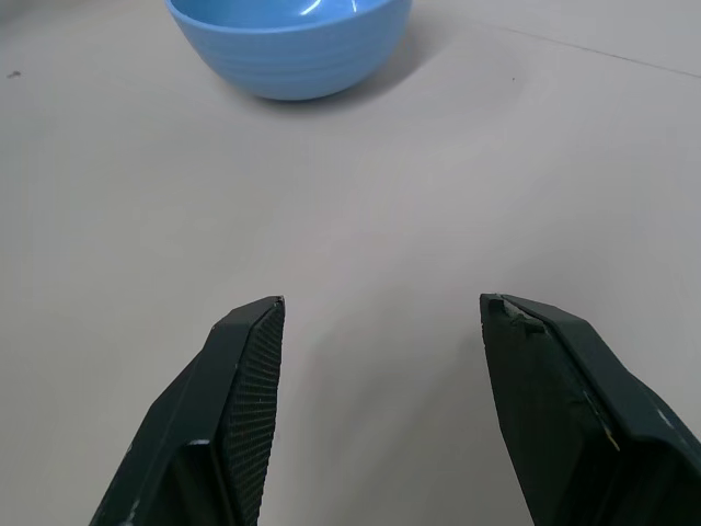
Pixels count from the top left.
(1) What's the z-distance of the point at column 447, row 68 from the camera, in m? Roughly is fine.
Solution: 0.26
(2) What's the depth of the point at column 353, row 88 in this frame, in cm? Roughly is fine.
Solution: 25
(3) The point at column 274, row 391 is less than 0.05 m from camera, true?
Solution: nope
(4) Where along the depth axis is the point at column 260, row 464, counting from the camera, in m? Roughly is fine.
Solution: 0.07
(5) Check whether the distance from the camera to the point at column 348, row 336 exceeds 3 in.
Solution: yep
